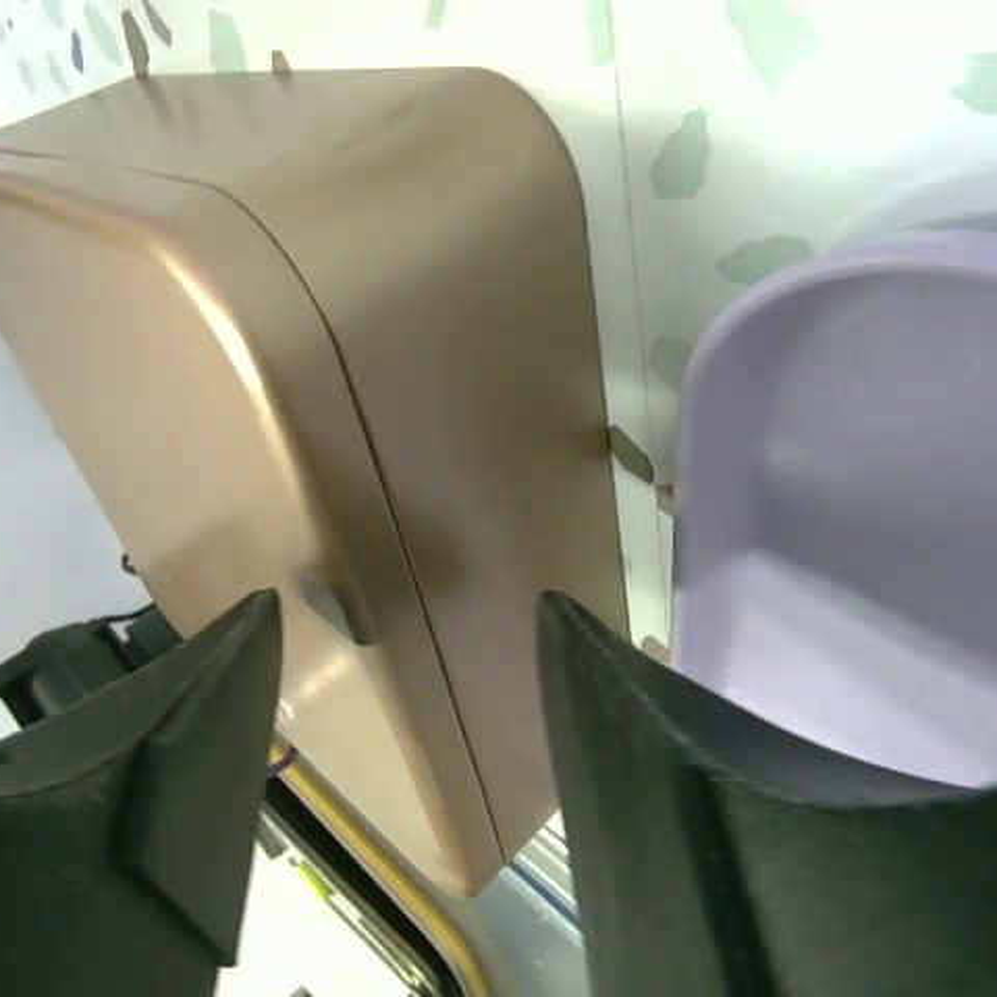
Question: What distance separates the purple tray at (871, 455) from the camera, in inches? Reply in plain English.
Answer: I'd estimate 5 in.

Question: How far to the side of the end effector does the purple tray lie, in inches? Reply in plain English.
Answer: Maybe 3 in to the right.

